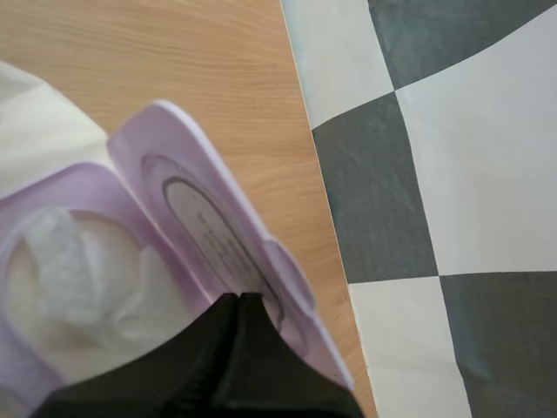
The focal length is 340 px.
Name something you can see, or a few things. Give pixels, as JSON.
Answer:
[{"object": "white wipe", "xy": [70, 271]}]

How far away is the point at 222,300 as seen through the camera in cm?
11.1

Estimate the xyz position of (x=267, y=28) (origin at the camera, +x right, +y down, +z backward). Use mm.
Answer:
(-13, -181, -330)

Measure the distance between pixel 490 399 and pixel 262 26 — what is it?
0.367 metres

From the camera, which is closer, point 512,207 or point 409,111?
point 512,207

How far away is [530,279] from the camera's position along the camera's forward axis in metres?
0.208

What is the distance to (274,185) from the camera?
0.293 meters

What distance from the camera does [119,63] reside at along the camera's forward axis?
22.3cm

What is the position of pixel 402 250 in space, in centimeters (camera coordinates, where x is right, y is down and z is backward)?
(10.4, 3.2, -28.7)

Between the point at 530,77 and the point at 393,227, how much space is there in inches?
5.51

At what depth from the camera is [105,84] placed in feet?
0.704

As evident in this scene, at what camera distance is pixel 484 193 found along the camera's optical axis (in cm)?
23.1

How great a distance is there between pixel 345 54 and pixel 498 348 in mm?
265

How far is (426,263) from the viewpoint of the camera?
0.273 m

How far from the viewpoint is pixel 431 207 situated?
10.43 inches

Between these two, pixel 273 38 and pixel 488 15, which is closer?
pixel 488 15

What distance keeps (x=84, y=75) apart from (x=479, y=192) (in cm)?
27.2

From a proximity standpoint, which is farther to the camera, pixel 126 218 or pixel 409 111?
pixel 409 111
